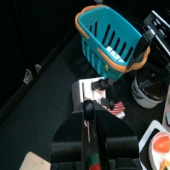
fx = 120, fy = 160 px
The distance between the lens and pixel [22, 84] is 15.4 in.
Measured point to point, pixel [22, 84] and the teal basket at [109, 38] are 15.2 in apart.
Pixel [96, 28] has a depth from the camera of 20.9 in.
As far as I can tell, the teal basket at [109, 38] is 20.9 in from the camera.
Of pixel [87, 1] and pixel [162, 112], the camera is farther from pixel [87, 1].
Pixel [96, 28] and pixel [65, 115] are 12.9 in apart.
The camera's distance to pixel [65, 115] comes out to 15.1 in.
